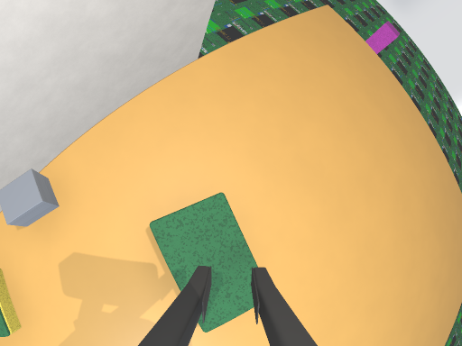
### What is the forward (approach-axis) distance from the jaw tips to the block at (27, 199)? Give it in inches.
1.1

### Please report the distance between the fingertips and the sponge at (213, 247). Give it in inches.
2.9

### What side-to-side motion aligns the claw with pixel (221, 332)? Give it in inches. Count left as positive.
+0.4

